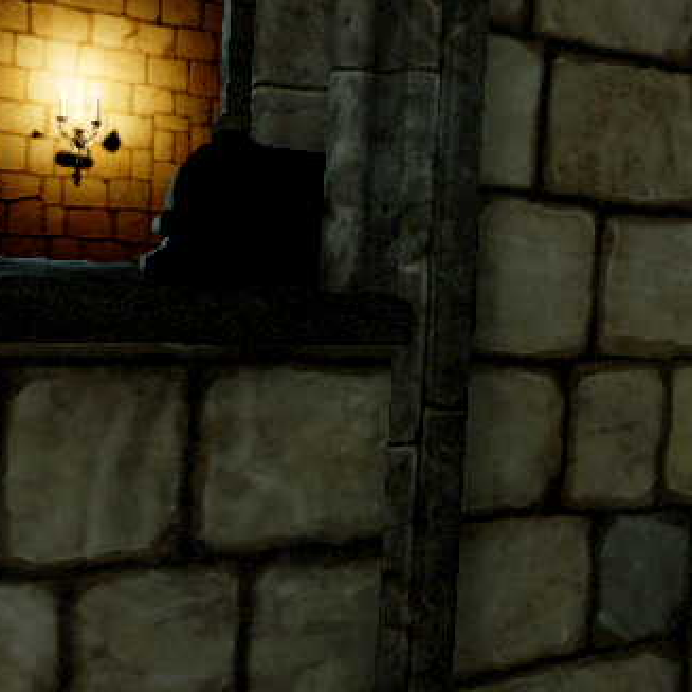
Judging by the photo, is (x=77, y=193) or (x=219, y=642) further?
(x=77, y=193)

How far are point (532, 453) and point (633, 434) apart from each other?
0.29 meters

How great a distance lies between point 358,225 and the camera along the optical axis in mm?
1318

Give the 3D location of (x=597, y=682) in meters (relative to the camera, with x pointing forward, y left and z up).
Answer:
(1.64, -0.60, -0.79)

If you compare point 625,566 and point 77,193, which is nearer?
point 625,566

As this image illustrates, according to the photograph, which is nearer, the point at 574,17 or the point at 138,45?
the point at 574,17

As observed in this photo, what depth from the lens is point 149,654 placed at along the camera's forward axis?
1.29 meters

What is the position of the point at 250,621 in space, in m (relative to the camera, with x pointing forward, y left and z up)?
(1.35, 0.17, -0.51)

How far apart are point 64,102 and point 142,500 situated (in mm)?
7163

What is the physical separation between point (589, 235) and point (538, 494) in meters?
0.59

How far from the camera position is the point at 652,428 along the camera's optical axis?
1612mm

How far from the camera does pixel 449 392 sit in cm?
135

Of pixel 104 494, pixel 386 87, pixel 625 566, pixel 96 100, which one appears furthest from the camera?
pixel 96 100

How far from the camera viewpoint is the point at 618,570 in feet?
5.33

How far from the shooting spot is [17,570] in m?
1.19

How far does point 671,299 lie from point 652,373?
185mm

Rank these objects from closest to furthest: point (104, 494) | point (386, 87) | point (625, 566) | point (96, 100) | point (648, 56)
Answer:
point (104, 494)
point (386, 87)
point (648, 56)
point (625, 566)
point (96, 100)

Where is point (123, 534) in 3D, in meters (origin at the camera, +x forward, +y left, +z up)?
(1.24, 0.38, -0.32)

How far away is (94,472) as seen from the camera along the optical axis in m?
1.22

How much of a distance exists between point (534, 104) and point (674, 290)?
58 centimetres

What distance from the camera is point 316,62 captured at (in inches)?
55.2

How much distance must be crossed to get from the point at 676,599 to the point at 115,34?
308 inches

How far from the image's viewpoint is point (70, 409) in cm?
119
